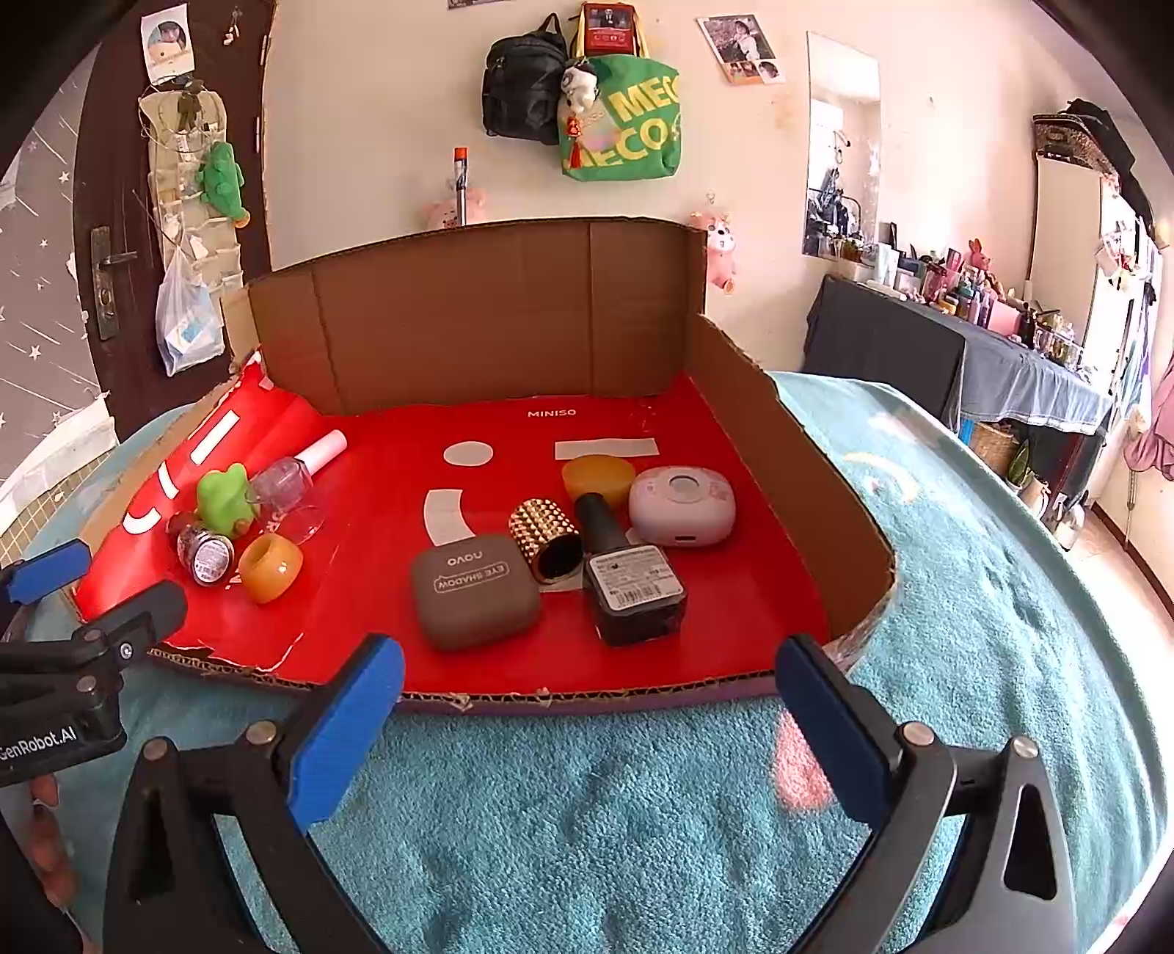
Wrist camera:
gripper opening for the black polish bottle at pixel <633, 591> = 3.3 cm.
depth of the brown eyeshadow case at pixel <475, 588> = 16.5 cm.
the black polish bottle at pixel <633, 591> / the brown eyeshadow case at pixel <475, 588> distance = 5.9 cm.
